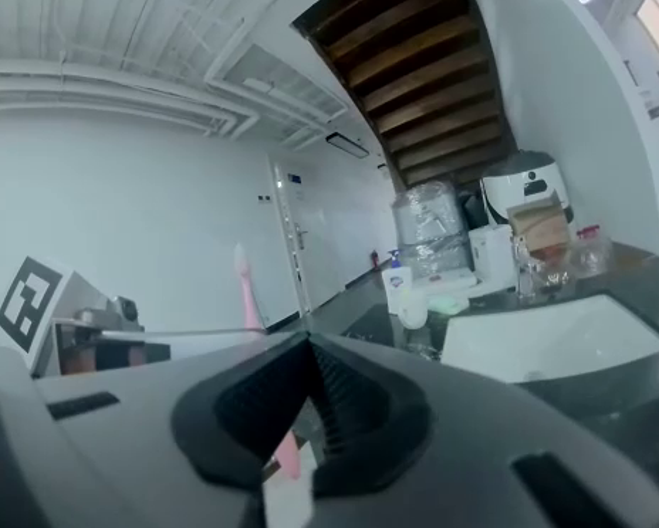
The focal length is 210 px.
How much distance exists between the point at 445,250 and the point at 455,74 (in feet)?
4.897

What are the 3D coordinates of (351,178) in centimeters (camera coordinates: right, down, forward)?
(44.0, -165.6, 393.4)

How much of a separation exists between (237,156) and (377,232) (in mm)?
3110

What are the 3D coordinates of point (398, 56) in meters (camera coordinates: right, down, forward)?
(0.571, -1.591, 1.178)

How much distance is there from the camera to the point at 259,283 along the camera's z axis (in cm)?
221.8

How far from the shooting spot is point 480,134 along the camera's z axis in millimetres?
1698

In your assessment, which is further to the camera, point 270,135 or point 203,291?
point 270,135

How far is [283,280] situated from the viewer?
2.477 metres

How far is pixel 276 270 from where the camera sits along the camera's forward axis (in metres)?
2.412

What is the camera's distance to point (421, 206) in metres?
1.515

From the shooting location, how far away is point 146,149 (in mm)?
1355

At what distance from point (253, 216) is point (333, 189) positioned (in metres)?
1.648

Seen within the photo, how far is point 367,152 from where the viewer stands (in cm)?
347.7

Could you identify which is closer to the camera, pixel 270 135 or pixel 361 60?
pixel 361 60

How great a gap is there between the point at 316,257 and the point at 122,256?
2175 millimetres

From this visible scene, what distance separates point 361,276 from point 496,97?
10.246 feet

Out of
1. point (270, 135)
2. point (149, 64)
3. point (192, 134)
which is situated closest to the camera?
point (149, 64)

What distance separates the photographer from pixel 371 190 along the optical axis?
445.9 centimetres

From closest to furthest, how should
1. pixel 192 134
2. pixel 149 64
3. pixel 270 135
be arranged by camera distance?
pixel 149 64
pixel 192 134
pixel 270 135

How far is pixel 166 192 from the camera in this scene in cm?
152.2

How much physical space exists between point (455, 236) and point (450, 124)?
118.9cm

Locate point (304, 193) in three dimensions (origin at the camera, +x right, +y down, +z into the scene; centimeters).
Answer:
(-34.9, -98.8, 289.9)

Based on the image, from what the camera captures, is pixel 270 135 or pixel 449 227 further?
pixel 270 135
